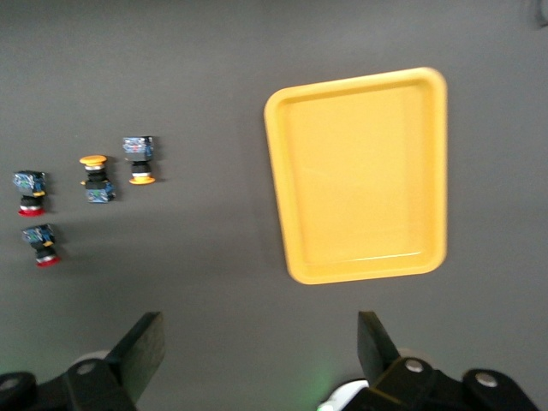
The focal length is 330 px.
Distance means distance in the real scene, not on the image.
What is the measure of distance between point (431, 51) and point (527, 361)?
0.616 metres

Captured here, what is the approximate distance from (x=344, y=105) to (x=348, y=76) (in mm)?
43

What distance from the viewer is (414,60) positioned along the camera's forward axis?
49.3cm

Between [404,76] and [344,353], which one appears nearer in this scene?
[404,76]

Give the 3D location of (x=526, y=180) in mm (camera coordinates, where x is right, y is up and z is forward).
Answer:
(409, 44, 538)

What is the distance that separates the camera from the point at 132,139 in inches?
20.93

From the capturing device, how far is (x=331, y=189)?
22.05 inches

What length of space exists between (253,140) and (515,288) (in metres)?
0.543

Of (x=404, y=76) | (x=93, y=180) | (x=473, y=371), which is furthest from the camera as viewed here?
(x=93, y=180)

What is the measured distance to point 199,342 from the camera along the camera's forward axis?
0.682 metres

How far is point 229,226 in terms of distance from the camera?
0.596 meters

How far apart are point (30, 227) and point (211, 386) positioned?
0.490m

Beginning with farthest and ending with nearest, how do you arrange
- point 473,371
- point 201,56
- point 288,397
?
point 288,397, point 201,56, point 473,371

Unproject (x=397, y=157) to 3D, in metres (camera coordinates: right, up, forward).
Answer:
(0.198, 0.079, 0.538)

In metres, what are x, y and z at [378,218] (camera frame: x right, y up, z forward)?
(0.177, -0.021, 0.573)

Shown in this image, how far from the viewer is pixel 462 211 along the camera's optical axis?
0.560 meters

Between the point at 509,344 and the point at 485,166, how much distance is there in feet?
1.198

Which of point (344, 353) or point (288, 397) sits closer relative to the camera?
point (344, 353)

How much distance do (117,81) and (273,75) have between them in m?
0.253

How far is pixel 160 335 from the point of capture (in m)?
0.148

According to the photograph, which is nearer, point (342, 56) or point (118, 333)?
point (342, 56)

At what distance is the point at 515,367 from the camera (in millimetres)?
651

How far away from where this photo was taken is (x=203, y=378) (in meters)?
0.710
